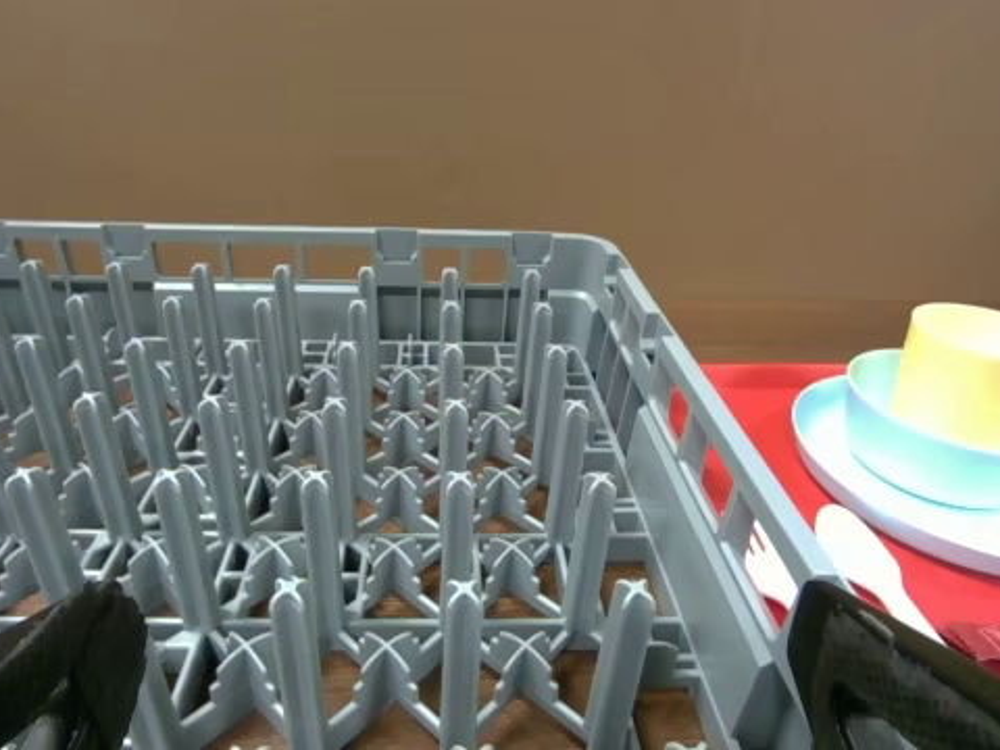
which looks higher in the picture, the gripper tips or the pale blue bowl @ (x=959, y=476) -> The pale blue bowl @ (x=959, y=476).
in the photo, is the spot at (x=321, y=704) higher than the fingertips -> No.
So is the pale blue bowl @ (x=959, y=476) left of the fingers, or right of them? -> Right.
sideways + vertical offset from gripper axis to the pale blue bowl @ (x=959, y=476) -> 10.5 inches right, then 5.3 inches down.
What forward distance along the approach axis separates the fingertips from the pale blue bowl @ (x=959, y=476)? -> Approx. 9.1 inches.
